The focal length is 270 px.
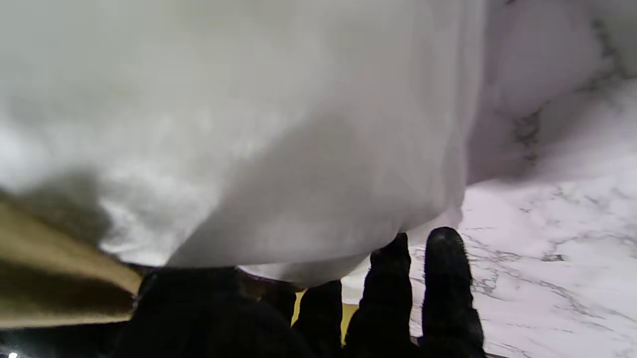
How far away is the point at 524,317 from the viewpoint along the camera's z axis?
0.832 ft

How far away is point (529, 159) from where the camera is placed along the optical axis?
0.124 metres

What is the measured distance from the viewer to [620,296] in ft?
0.580

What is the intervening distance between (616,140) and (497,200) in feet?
0.186

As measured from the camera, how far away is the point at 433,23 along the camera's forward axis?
0.079 m

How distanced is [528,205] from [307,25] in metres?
0.148

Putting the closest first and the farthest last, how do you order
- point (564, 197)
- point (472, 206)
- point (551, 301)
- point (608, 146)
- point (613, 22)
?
point (613, 22)
point (608, 146)
point (564, 197)
point (472, 206)
point (551, 301)

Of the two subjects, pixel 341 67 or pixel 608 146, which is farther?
pixel 608 146

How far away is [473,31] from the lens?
0.086m

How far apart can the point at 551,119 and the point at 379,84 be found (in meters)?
0.077

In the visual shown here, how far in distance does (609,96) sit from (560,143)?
0.024 m

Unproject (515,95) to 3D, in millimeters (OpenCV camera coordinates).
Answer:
(79, -37, 105)

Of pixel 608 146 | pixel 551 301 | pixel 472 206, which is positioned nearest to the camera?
pixel 608 146

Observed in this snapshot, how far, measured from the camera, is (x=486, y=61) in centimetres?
9.6

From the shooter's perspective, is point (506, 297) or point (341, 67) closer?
point (341, 67)

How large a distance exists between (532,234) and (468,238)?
1.47 inches

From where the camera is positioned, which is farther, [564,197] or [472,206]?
[472,206]

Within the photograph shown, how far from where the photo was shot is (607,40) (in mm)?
82

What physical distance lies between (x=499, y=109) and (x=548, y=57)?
0.92 inches

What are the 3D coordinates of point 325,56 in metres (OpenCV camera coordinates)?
(0.004, -0.039, 0.079)

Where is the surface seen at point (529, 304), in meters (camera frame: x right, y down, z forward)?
(0.186, 0.098, 0.230)

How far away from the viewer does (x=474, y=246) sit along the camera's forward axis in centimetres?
19.5

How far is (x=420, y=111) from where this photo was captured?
0.092 meters
